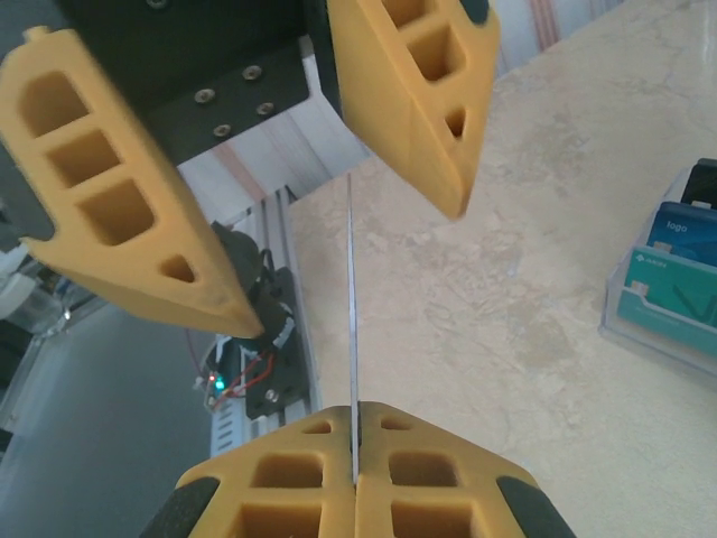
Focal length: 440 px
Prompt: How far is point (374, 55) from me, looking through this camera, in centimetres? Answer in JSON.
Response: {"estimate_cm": 9.3}

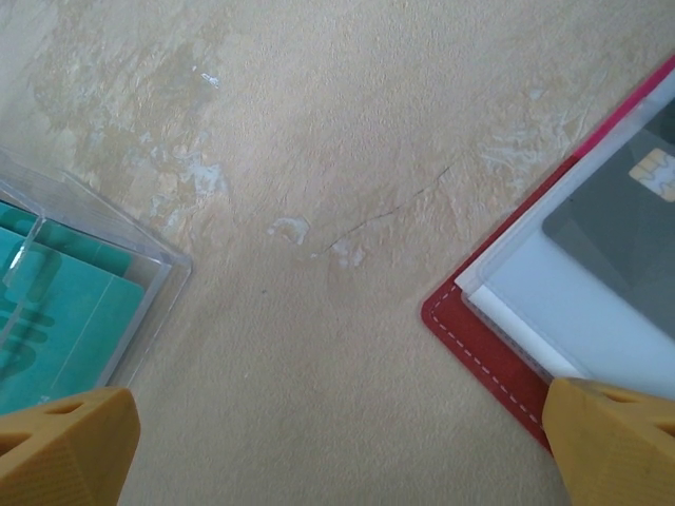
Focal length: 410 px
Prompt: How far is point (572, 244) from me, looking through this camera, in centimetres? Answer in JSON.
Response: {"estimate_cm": 9.6}

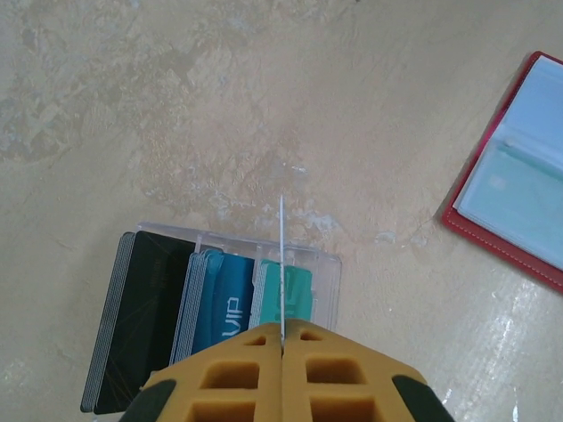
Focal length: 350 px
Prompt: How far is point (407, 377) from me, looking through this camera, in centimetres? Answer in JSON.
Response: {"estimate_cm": 6.3}

